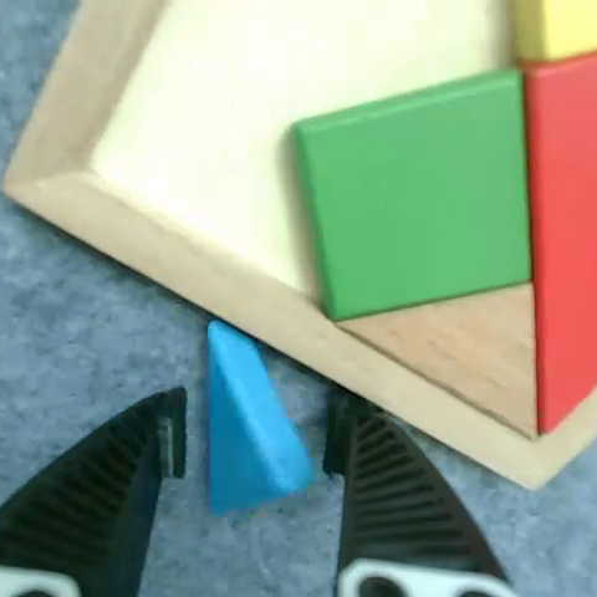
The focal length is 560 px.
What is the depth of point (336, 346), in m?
0.107
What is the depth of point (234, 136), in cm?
9.8
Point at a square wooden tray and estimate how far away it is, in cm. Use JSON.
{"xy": [151, 152], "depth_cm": 9.8}
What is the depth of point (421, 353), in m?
0.106
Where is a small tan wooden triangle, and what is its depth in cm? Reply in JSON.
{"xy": [469, 342], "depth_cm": 10.5}
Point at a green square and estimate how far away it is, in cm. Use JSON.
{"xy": [413, 177], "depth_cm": 9.3}
